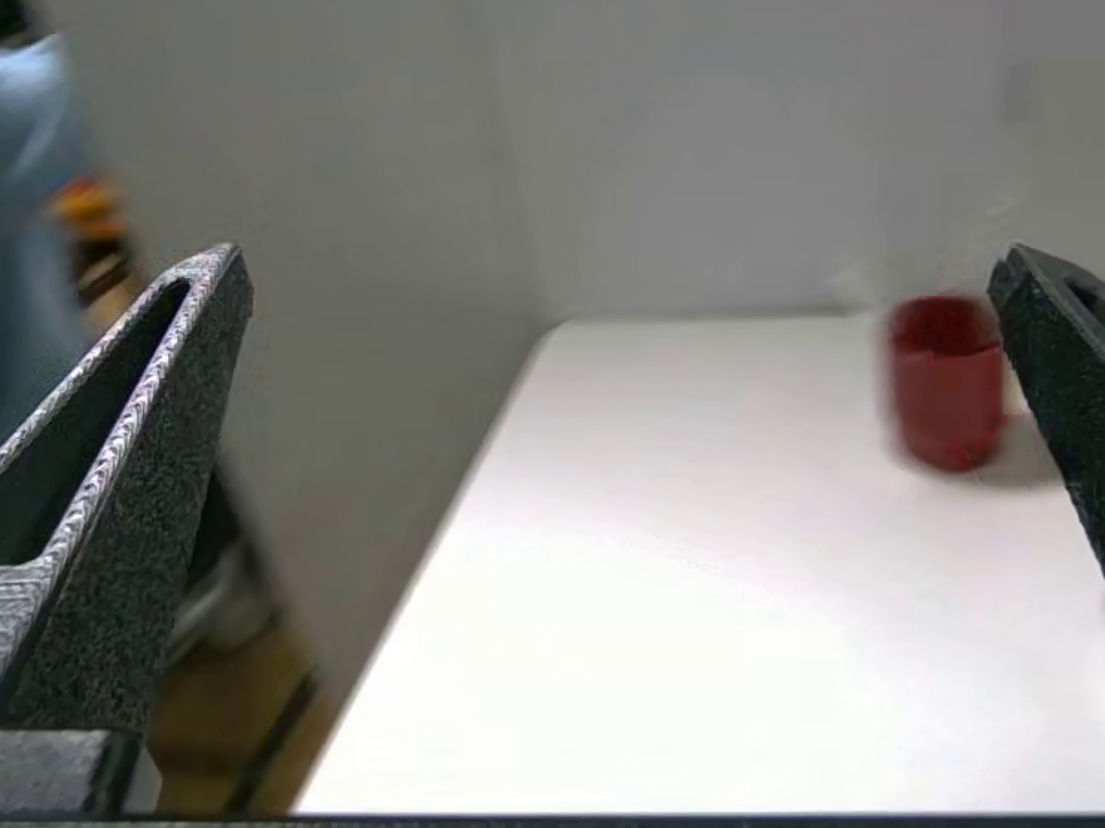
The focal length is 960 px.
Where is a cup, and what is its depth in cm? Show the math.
Position in the image: (945, 379)
Edge pixels: (942, 297), (951, 473)
Apparent span = √((951 − 942)² + (473 − 297)²) = 176 px
Physical span ≈ 11.2 cm
Depth = focal length × physical span ÷ apparent span = 960 × 11.2 ÷ 176 = 61.1 cm
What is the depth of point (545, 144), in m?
0.809
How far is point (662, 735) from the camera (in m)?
0.478
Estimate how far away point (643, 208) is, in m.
0.813
